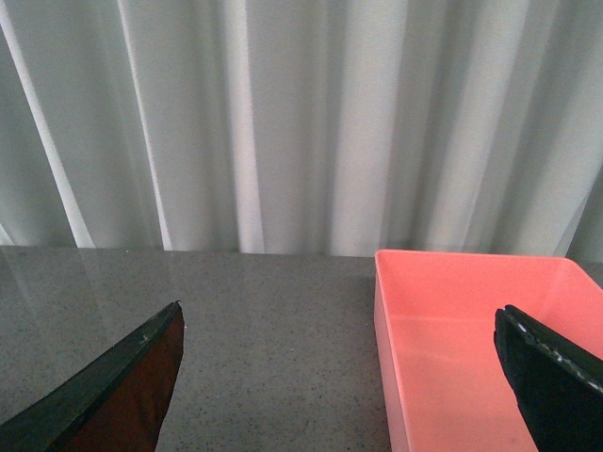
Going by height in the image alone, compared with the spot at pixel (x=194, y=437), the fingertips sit higher.
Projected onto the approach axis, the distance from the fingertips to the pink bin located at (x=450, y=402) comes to 18 cm.
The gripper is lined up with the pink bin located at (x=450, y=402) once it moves 15 cm right and 29 cm down.
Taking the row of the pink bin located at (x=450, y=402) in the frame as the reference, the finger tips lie above it.
